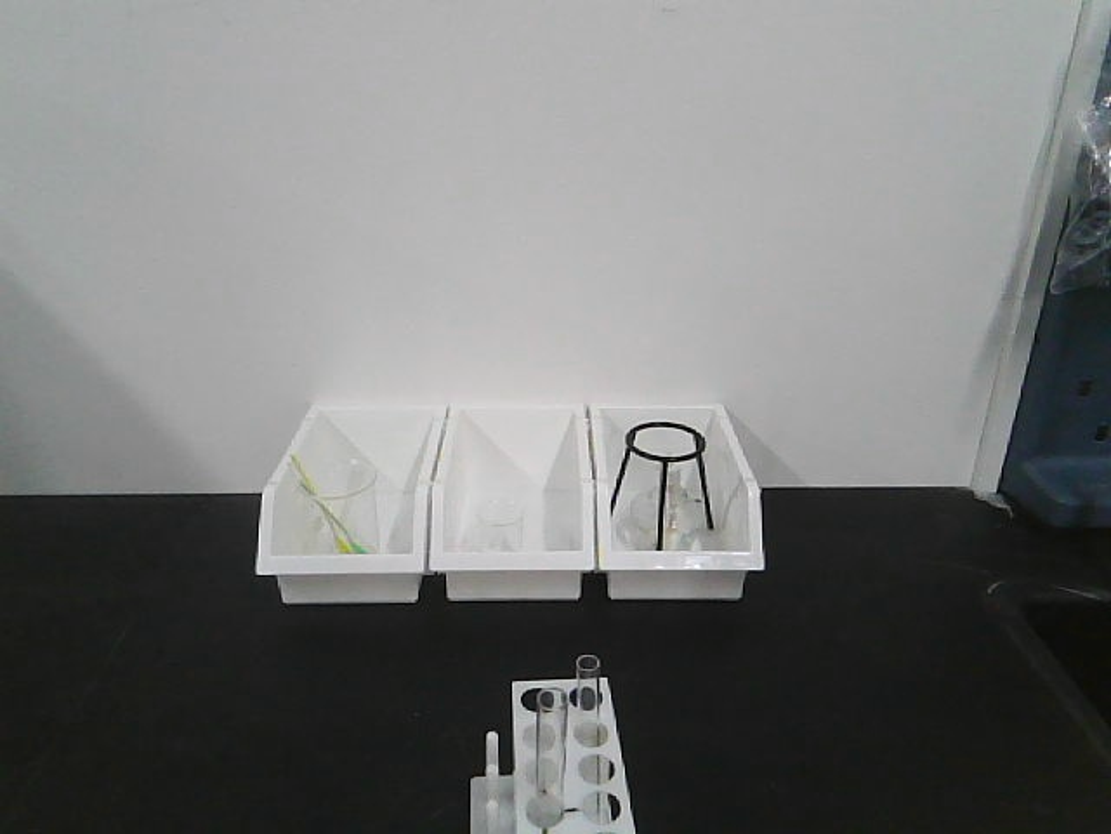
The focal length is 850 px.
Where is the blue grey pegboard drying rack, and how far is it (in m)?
(1059, 468), 0.973 m
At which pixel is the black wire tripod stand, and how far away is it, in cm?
(665, 440), 98.1 cm
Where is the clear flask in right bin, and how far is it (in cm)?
(669, 515), 89.8 cm
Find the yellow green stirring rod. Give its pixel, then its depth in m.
(344, 536), 0.903 m
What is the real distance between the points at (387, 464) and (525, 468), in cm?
15.9
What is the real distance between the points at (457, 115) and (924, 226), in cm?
50.3
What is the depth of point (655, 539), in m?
0.891
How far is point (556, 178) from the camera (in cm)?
87.6
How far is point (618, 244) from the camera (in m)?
0.905
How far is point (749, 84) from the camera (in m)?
0.843
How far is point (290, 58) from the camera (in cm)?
83.2
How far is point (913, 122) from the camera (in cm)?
86.5
